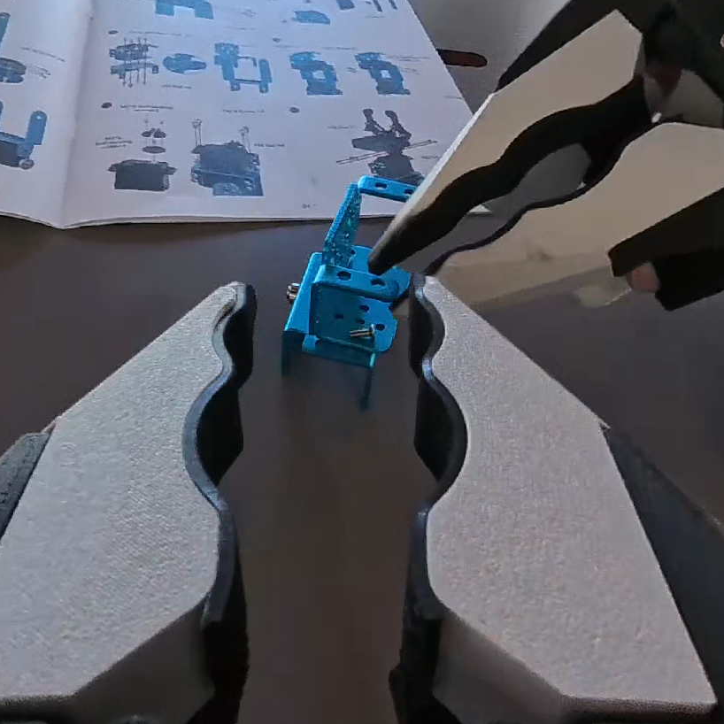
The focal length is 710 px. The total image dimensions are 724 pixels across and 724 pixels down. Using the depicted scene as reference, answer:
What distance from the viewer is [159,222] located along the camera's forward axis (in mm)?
304

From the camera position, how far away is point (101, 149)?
33.0 cm

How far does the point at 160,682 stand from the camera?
6.9 cm

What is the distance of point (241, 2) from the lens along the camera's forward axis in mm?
464

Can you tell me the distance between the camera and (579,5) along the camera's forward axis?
21.1 cm

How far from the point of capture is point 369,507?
22.3 cm

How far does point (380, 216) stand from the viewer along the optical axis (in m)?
0.324

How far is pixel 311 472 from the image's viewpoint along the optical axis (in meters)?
0.229

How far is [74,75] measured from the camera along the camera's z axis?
0.373 metres
